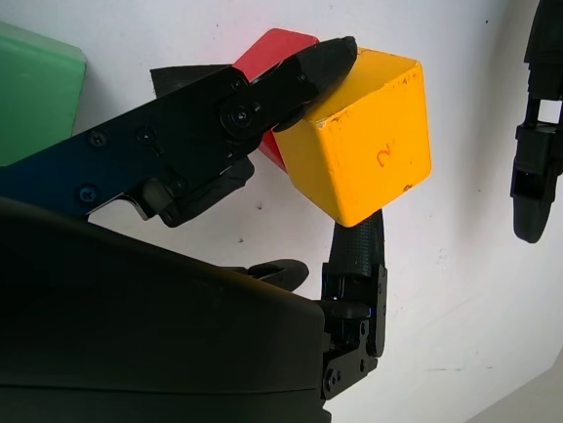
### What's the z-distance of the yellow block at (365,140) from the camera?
approximately 13.3 cm

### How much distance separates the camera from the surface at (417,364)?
approximately 46.0 cm

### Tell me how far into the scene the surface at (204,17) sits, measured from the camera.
approximately 18.0 cm

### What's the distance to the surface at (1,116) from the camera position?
approximately 12.1 cm

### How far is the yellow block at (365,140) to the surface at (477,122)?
approximately 22.6 cm

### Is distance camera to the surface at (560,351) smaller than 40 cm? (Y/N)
N

